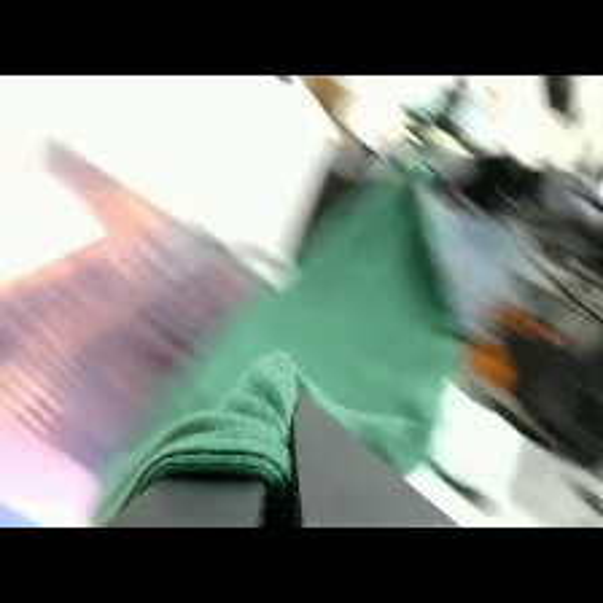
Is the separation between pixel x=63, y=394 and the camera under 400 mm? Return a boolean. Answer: false
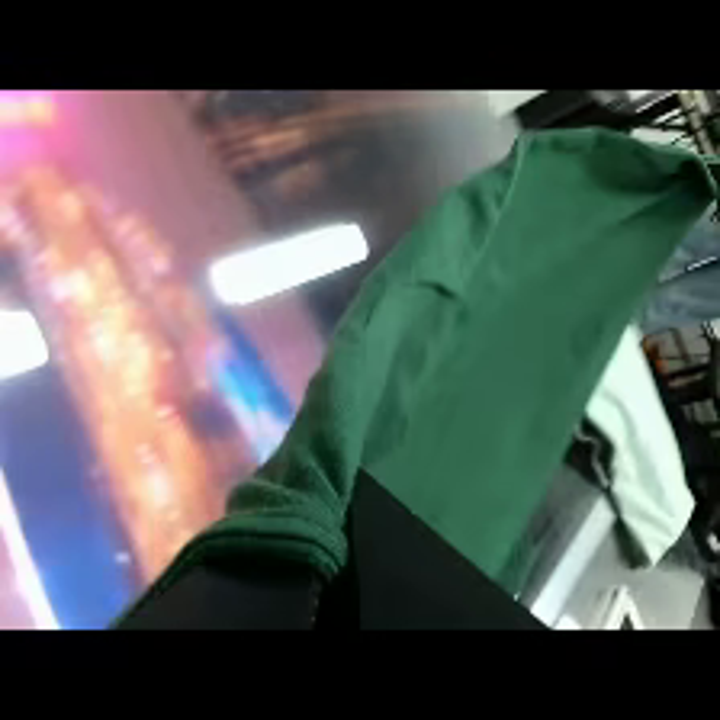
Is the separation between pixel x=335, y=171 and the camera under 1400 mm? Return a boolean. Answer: true
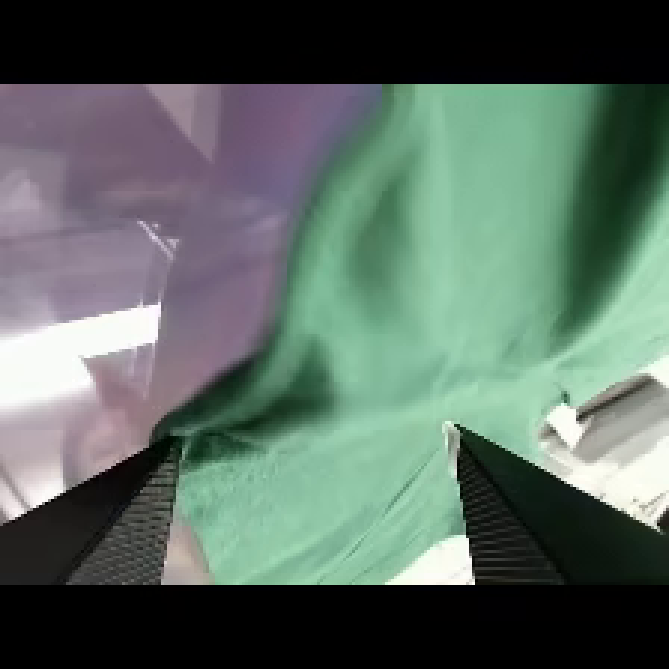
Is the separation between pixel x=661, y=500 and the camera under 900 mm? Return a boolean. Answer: true
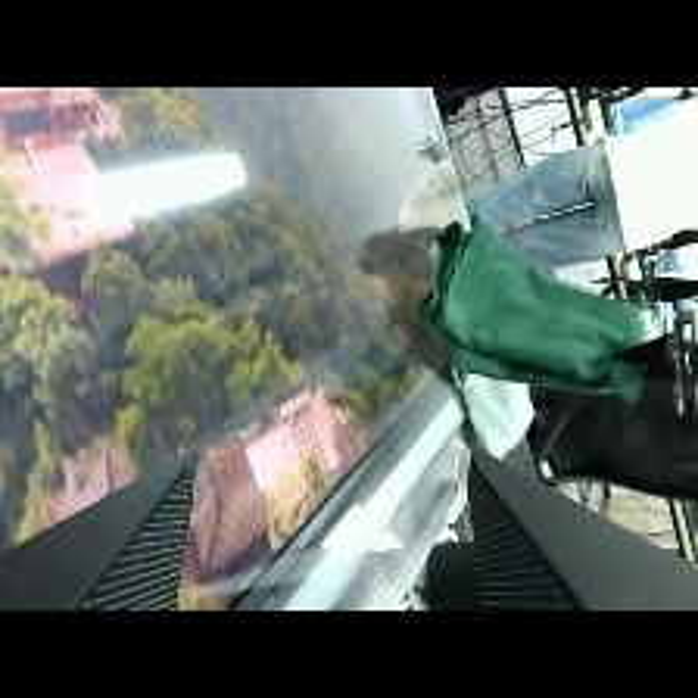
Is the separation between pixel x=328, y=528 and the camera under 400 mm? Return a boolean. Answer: false
